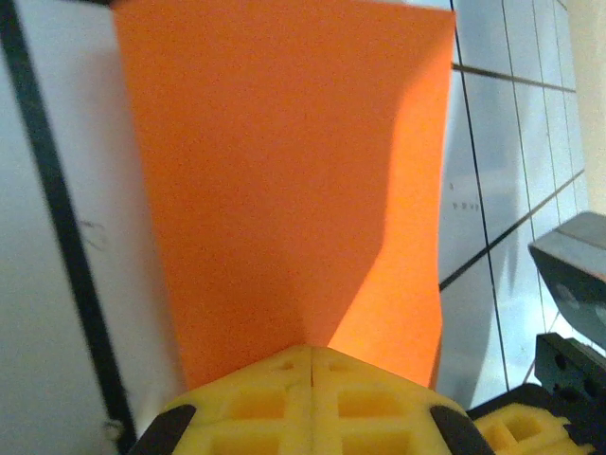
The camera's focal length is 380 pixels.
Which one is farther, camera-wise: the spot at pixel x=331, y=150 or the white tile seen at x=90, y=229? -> the spot at pixel x=331, y=150
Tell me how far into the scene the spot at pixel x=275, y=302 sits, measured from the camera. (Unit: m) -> 0.089 m
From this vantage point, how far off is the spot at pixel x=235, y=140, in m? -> 0.080 m
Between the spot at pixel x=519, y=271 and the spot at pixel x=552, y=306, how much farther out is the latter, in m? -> 0.063 m
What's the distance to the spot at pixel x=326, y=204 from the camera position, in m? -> 0.096 m
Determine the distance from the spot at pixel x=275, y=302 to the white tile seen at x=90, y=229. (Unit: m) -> 0.042 m
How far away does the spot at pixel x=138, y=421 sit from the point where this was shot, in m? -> 0.071 m
